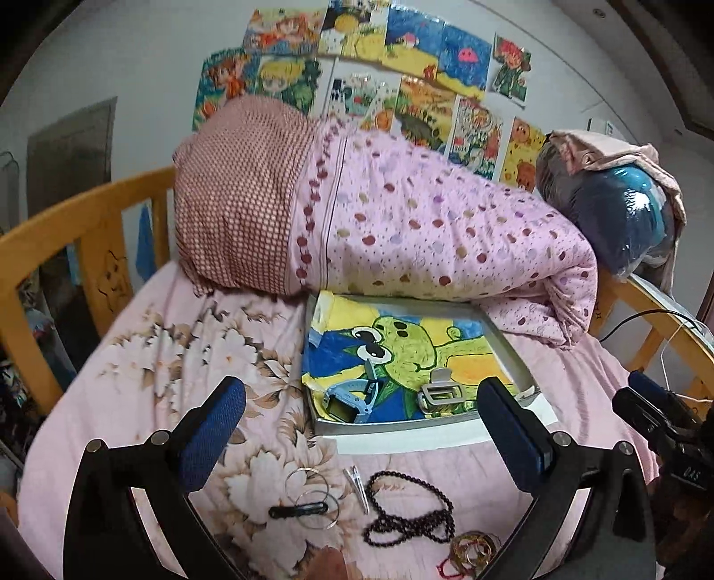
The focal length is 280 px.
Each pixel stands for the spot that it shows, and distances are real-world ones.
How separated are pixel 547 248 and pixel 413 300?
11.14 inches

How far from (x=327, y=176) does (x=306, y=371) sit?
31.0cm

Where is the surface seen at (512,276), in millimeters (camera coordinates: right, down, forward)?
(276, -44, 433)

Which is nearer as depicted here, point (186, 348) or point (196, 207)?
point (186, 348)

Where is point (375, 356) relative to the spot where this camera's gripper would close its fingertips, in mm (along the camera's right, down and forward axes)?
(26, 50, 281)

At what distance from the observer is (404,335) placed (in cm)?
46.6

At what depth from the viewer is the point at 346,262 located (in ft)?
1.36

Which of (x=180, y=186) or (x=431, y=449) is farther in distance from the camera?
(x=180, y=186)

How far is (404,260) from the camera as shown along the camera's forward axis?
16.19 inches

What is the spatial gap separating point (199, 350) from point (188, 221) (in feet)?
0.73

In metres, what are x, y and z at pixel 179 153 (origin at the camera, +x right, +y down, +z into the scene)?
(-0.424, -0.351, 0.479)

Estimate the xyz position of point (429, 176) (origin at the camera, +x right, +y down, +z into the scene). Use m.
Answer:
(0.135, -0.236, 0.469)

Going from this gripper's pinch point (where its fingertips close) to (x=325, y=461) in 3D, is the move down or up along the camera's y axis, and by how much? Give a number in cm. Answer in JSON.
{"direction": "down", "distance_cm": 13.7}

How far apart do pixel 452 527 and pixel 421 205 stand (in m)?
0.46

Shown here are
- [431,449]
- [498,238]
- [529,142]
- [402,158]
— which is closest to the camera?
[431,449]

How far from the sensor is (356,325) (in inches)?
18.29

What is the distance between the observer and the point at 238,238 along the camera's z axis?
399 millimetres

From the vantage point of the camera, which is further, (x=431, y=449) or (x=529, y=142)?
(x=529, y=142)

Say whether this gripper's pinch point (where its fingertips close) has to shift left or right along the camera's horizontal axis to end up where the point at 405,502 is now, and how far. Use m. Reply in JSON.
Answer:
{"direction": "right", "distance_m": 0.049}

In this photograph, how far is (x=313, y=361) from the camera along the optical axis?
0.37 meters

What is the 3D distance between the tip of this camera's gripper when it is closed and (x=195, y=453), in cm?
8.4

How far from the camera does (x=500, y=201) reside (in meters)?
0.49

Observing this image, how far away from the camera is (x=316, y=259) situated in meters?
0.41

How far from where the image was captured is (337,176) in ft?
1.39

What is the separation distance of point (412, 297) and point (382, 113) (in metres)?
0.84

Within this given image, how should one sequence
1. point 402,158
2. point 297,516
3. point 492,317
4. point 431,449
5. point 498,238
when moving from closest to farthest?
point 297,516 < point 431,449 < point 498,238 < point 402,158 < point 492,317

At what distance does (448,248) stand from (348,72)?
2.955 feet
